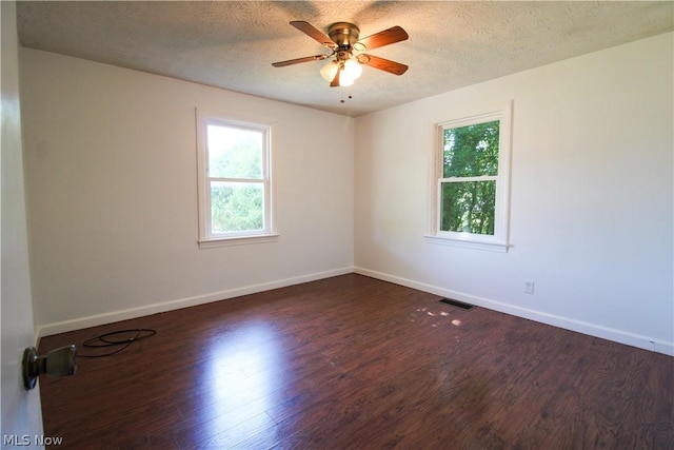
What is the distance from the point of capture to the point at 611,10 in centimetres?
222

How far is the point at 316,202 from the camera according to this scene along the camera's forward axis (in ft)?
15.9

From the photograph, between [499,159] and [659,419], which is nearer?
[659,419]

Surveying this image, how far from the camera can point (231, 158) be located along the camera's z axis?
4000 mm

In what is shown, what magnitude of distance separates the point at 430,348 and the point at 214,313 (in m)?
2.26

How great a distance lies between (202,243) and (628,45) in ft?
14.6

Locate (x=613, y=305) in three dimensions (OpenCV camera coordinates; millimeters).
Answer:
(2435, 705, 2857)

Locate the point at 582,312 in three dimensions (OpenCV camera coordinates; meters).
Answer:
(2.30, 0.82, 3.03)

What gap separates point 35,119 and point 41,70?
437 millimetres

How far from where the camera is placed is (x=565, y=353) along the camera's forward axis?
264 centimetres

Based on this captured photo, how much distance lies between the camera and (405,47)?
2.77 metres

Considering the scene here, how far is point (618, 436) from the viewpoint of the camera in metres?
1.76

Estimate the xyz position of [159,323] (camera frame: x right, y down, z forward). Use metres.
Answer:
(-1.78, 0.98, 3.25)

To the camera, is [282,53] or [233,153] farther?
[233,153]

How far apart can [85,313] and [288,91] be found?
10.3 feet

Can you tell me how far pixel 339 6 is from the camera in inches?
86.0

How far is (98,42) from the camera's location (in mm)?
2678

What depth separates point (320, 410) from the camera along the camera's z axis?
6.44 ft

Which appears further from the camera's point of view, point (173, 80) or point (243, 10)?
point (173, 80)

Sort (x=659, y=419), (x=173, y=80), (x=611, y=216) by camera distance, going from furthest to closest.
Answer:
1. (x=173, y=80)
2. (x=611, y=216)
3. (x=659, y=419)

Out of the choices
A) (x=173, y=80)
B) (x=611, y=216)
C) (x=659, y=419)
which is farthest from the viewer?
(x=173, y=80)

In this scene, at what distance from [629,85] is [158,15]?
3.73 m

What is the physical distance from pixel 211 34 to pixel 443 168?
2.96 metres
